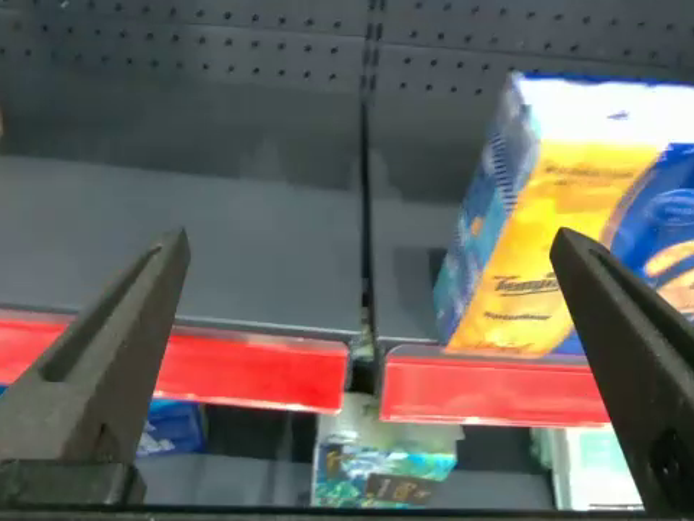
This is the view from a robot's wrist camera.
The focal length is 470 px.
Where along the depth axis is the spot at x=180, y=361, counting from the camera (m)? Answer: Approximately 0.263 metres
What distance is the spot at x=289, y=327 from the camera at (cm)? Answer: Approximately 27.7 centimetres
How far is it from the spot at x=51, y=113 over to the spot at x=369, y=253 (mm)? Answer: Approximately 300 millimetres
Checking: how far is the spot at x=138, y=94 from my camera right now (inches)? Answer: Approximately 17.0 inches
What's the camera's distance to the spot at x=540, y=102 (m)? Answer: Approximately 0.175 metres
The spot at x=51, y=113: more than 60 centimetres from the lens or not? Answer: No
